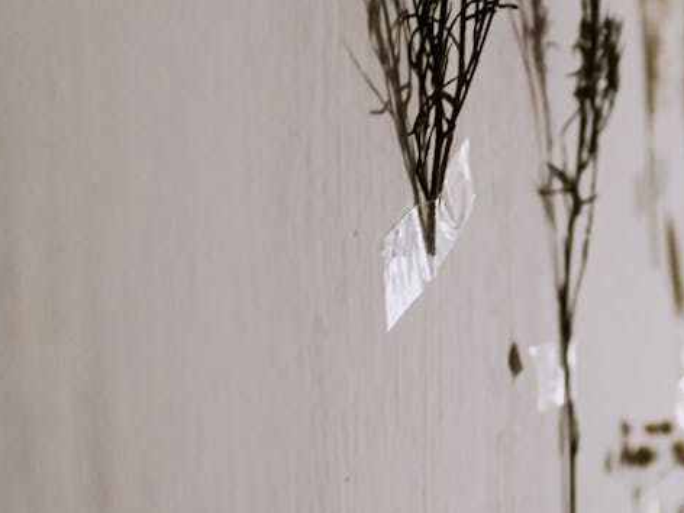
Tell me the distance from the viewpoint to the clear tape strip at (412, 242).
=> 15.0 inches
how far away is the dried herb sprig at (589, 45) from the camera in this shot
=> 19.2 inches
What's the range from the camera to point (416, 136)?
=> 15.0 inches
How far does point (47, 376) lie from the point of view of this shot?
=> 10.9 inches
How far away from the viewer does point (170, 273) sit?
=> 11.9 inches
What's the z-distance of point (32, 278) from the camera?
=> 10.9 inches
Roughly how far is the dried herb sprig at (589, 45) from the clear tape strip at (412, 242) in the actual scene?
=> 4.9 inches
